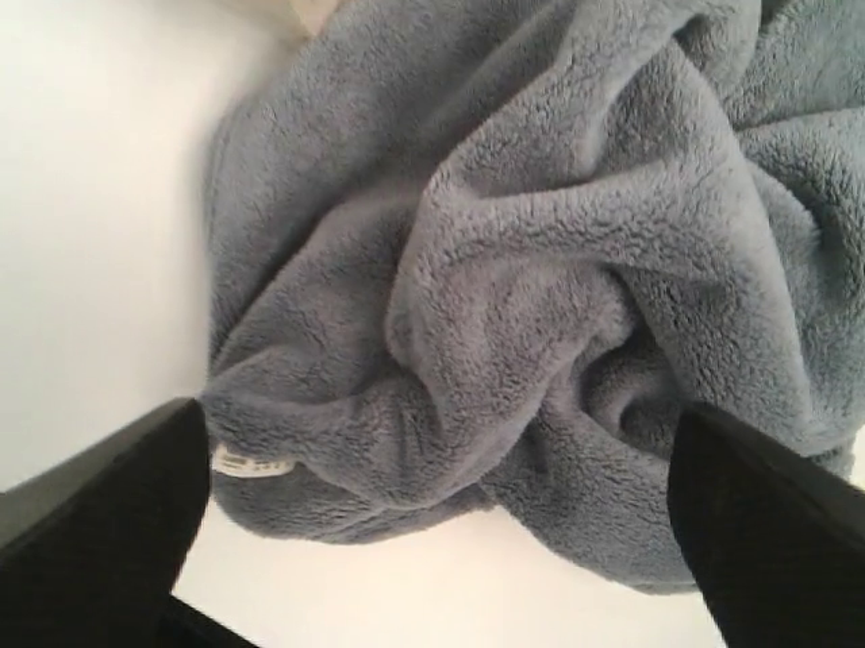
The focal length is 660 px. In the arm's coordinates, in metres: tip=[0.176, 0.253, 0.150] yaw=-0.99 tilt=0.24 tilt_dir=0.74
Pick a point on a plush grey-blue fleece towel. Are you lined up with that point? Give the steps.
Plush grey-blue fleece towel: pixel (515, 228)
Where the gripper would land: (441, 384)
Gap right in the picture ≈ 0.019 m
Gap up in the picture ≈ 0.045 m
Picture right, in the arm's axes = (cos(yaw), sin(yaw)) = (cos(-0.99), sin(-0.99)) = (0.549, -0.836)
Picture up, in the arm's axes = (-sin(yaw), cos(yaw)) = (0.836, 0.549)
Move = gap right × picture right + gap up × picture up = 0.019 × (0.549, -0.836) + 0.045 × (0.836, 0.549) = (0.048, 0.009) m
New position = tip + move = (0.176, 0.253) + (0.048, 0.009) = (0.224, 0.262) m
Distance to move = √(0.048² + 0.009²) = 0.049 m
Lined up (within 0.02 m)? 0.049 ≥ 0.02, so no
